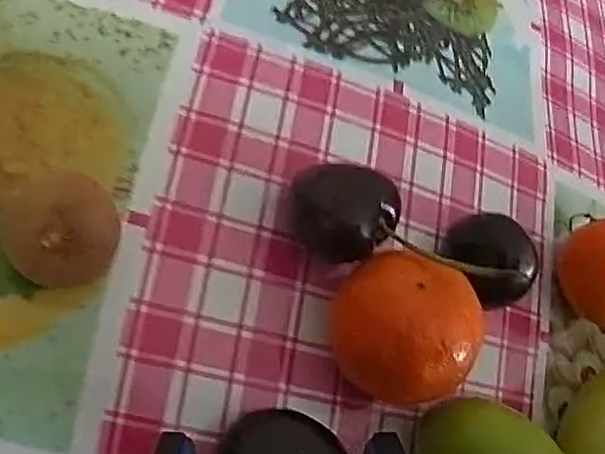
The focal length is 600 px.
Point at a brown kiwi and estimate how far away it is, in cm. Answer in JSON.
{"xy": [60, 226], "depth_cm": 11.4}
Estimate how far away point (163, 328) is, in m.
0.139
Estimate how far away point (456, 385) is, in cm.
13.6
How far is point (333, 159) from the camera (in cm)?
16.3
